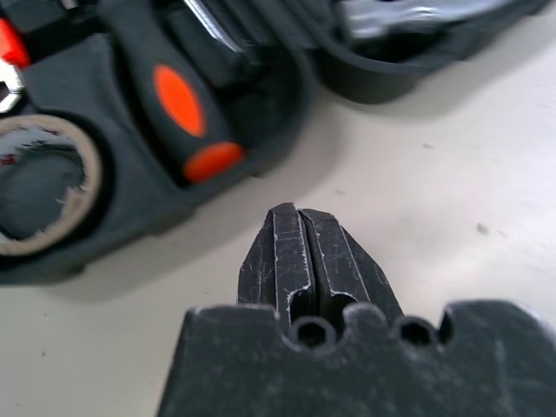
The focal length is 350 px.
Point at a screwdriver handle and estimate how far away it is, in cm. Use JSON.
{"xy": [182, 112], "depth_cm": 12.7}
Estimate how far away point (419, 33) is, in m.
0.137
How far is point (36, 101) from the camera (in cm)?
13.2
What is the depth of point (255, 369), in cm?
4.5
